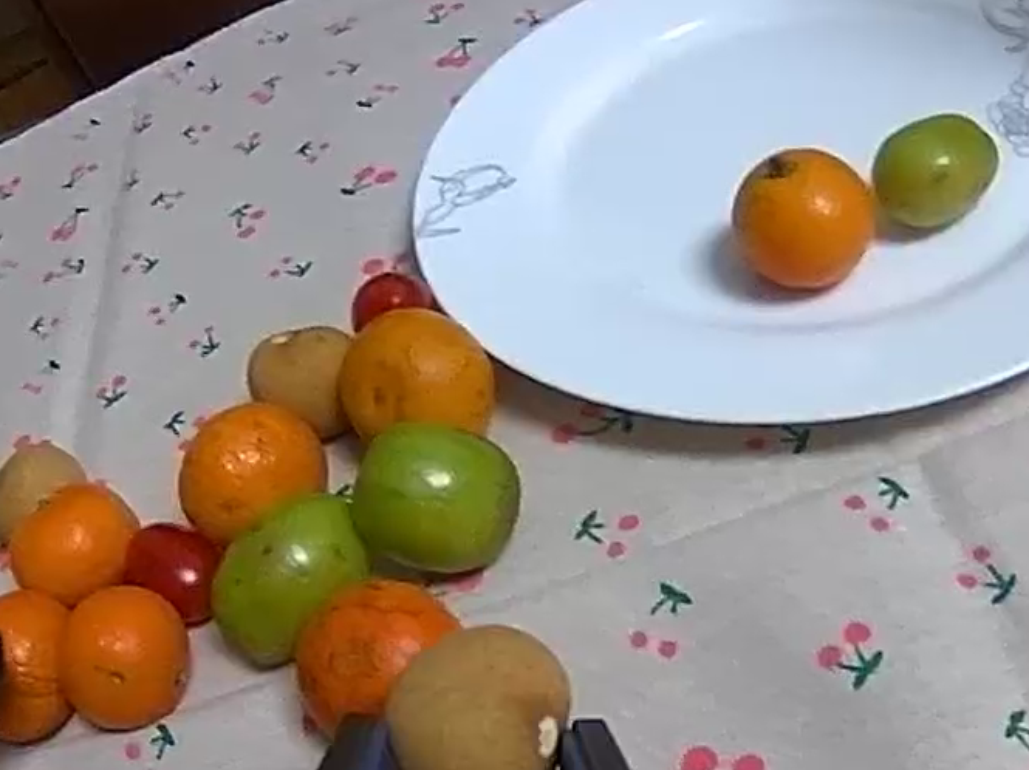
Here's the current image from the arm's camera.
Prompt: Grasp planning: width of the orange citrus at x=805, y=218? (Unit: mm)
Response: 30

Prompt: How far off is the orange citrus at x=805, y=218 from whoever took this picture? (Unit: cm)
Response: 22.9

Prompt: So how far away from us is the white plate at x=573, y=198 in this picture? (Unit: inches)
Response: 11.5

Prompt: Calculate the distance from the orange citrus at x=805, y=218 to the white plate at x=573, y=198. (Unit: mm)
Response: 79

